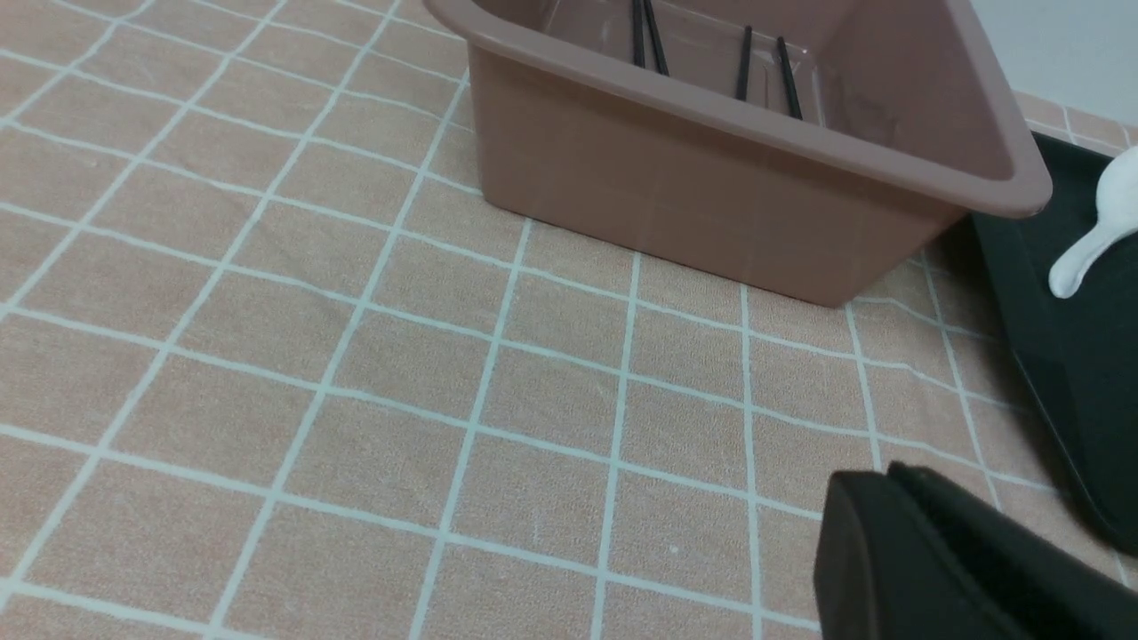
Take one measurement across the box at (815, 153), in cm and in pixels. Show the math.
Physical span ≈ 20.3 cm
Edges: (478, 153), (1039, 153)
Span in the image = 1039 − 478 = 561 px
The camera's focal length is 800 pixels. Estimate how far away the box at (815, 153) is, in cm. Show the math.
Depth = focal length × physical span ÷ span in the image = 800 × 20.3 ÷ 561 = 28.9 cm
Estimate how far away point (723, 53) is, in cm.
47.3
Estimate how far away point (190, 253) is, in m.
0.269
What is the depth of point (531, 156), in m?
0.293
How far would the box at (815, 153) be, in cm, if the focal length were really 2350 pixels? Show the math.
Depth = focal length × physical span ÷ span in the image = 2350 × 20.3 ÷ 561 = 85.0 cm
